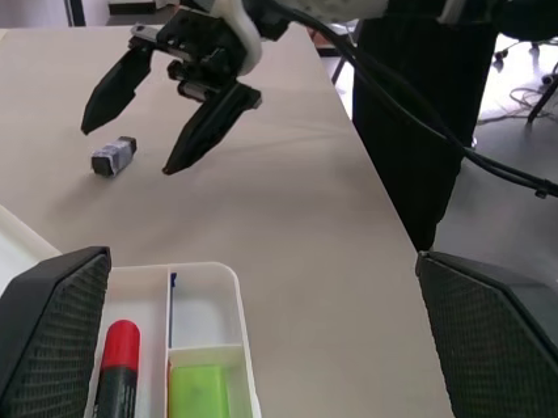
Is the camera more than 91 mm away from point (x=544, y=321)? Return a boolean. False
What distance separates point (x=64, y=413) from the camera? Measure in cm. 7 cm from the camera.
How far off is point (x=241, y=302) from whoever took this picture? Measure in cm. Around 27 cm.
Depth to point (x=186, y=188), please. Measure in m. Depth: 0.38 m.
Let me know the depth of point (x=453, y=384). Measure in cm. It's 9 cm away.
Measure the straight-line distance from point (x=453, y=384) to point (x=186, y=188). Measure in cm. 31 cm
